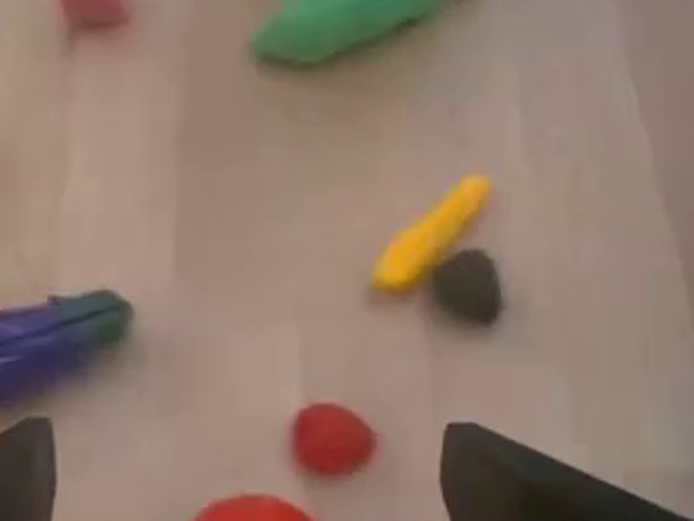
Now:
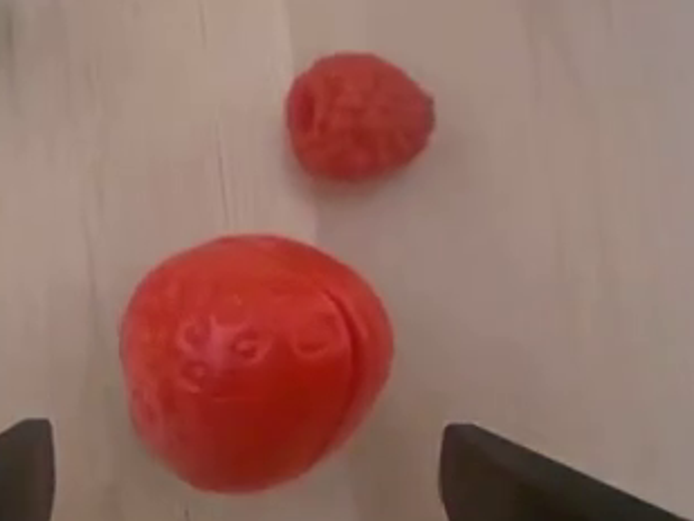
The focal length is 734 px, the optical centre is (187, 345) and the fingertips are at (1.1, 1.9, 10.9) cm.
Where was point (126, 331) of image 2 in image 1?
out of view
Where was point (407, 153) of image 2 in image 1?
[356, 463]
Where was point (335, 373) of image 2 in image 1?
out of view
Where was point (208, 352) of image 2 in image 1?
out of view
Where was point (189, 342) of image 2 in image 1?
out of view
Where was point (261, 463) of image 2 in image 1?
out of view
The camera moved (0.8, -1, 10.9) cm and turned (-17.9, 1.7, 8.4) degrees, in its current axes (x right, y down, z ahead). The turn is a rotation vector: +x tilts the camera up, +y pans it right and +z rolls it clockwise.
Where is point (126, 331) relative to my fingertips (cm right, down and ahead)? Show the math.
Same point in image 1: out of view, so can't triangulate
Depth ~ 12.4 cm
Right of the camera = (x - centre x) * depth / focal length = (126 - 187) * 12.4 / 734 = -1.0 cm
Down from the camera = (y - centre y) * depth / focal length = (331 - 345) * 12.4 / 734 = -0.2 cm
Offset = (right, down, depth) - fingertips = (-1.0, -0.2, 12.4) - (1.1, 1.9, 10.9) = (-2.1, -2.1, 1.5) cm
Between the fingers? no
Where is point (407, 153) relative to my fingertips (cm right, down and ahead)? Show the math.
Same point in image 1: (356, 463)
Lens distortion: small
With the camera's turn undone = (356, 463) rotated by (17.9, -1.7, -8.4) degrees = (332, 208)
Parallax in x = 332 - 407 = -75 px
Pixels from centre = 332 - 187 = 145 px
Depth = (focal length * move right - pixels from centre * move ahead) / parallax = (734 * 0.8 - 145 * 10.9) / (-75) = (587.2 - 1580.5) / (-75) = -993.3 / (-75) = 13.2 cm
Right of the camera = (x - centre x) * depth / focal length = (407 - 187) * 13.2 / 734 = 4.0 cm
Down from the camera = (y - centre y) * depth / focal length = (153 - 345) * 13.2 / 734 = -3.5 cm
Offset = (right, down, depth) - fingertips = (4.0, -3.5, 13.2) - (1.1, 1.9, 10.9) = (2.9, -5.4, 2.3) cm
Between the fingers? no
